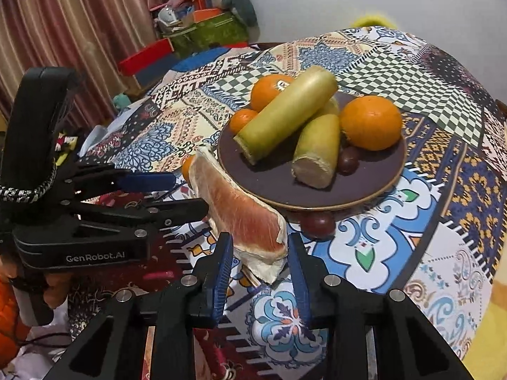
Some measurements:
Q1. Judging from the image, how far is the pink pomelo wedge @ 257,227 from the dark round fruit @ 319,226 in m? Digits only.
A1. 0.049

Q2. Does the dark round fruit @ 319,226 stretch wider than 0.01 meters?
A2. Yes.

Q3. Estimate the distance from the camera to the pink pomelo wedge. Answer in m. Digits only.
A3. 0.124

